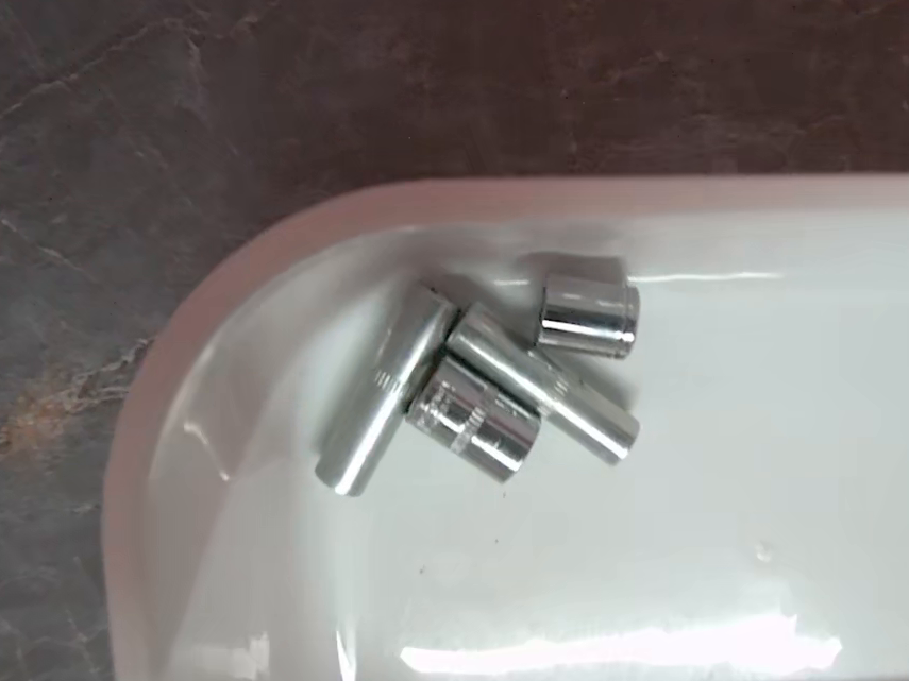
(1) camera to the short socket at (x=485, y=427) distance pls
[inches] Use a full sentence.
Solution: In this image, the depth of the short socket at (x=485, y=427) is roughly 6.1 inches.
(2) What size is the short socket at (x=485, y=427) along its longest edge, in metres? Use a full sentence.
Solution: Judging from the image, the short socket at (x=485, y=427) is about 0.026 metres long.
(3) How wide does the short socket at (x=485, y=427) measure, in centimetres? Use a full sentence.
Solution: To fit around the short socket at (x=485, y=427), the fingers should spread 1.6 centimetres.
